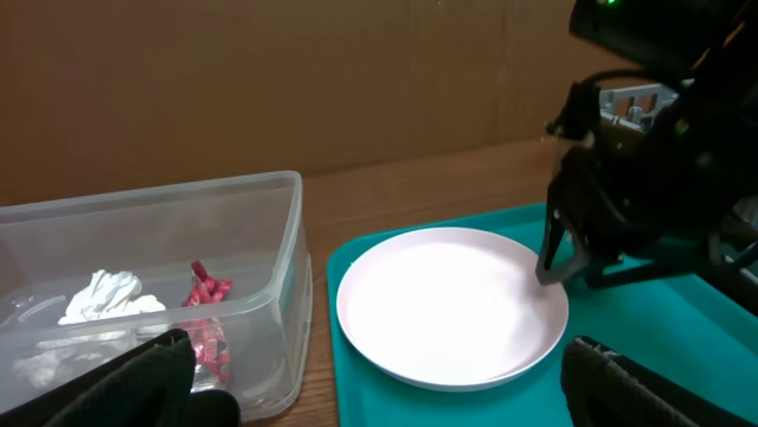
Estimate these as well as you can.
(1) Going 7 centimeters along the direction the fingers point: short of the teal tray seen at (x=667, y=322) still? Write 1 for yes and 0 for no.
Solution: 1
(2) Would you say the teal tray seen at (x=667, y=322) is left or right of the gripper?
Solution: right
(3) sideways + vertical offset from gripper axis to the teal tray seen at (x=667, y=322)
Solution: right by 22.5 centimeters, down by 13.4 centimeters
